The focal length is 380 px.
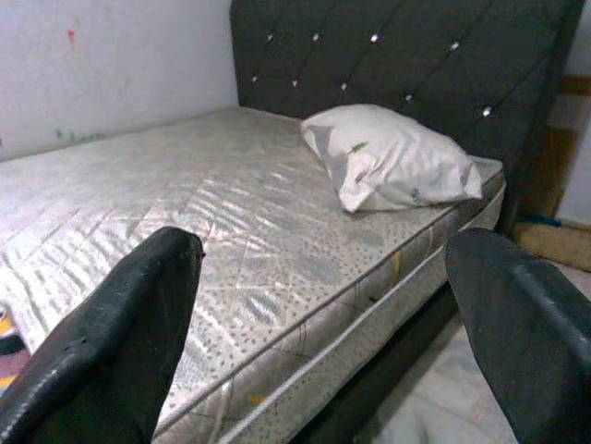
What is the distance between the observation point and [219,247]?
806 mm

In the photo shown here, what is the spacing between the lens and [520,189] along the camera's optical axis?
4.062 feet

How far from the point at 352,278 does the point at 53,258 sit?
0.626 metres

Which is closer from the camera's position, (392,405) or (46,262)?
(46,262)

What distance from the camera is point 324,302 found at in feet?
2.132

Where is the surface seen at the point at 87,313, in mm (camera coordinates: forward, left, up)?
(64, 35, -16)

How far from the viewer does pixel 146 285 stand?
0.072 metres

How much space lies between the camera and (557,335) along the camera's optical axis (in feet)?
0.209

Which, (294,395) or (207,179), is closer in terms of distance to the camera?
(294,395)

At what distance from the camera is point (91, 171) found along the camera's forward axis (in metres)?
1.233

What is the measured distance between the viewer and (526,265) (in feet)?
0.253

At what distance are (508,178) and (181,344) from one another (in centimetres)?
131.7

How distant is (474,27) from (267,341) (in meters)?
1.081

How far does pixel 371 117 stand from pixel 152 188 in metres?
0.667

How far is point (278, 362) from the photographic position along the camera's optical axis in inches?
22.40

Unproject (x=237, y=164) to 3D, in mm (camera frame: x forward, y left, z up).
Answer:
(1239, 188, 175)

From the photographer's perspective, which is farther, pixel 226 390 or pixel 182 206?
pixel 182 206
